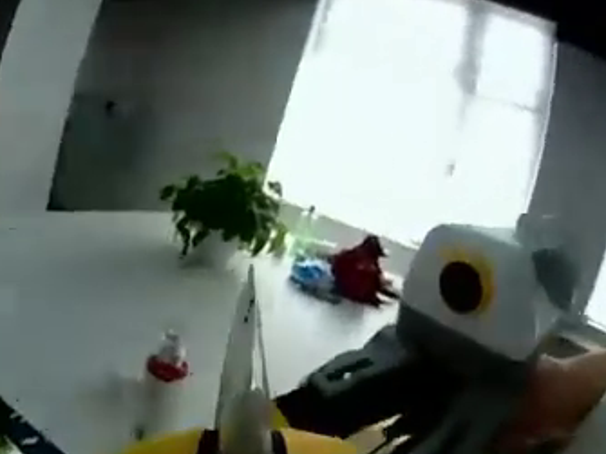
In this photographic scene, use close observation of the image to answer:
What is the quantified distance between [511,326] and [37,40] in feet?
10.371

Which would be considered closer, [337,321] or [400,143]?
[337,321]

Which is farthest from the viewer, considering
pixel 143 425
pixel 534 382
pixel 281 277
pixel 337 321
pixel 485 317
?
pixel 281 277

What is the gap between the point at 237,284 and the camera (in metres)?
1.077

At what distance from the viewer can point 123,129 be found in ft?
10.310

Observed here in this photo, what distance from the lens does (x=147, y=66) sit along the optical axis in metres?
3.067

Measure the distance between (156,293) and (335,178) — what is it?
1.980 meters

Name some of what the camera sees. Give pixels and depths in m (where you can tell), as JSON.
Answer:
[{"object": "green sachet", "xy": [2, 447], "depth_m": 0.260}, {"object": "potted plant", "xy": [223, 203], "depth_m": 1.099}, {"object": "red cap", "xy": [165, 366], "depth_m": 0.351}, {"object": "tube", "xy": [237, 384]}]

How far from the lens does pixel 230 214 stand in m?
1.092

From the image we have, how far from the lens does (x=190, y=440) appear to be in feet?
0.327

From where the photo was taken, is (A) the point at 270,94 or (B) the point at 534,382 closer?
(B) the point at 534,382

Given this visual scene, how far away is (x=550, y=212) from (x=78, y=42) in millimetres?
3629

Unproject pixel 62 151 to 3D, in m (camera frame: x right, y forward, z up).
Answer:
(-2.461, 3.380, 0.852)

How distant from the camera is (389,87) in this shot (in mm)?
2503

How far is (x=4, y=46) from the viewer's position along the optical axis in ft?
6.200

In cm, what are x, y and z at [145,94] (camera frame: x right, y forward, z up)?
(-134.9, 307.1, 120.8)

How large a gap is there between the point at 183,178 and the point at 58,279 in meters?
2.284

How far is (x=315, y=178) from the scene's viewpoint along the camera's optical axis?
8.882 feet
